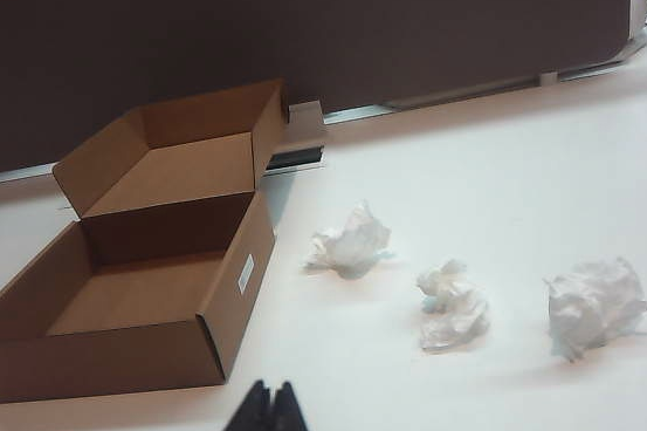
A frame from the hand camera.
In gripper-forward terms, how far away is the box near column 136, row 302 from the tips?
0.307 m

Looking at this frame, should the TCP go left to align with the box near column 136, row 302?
yes

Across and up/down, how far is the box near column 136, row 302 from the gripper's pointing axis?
left: 0.172 m and down: 0.263 m

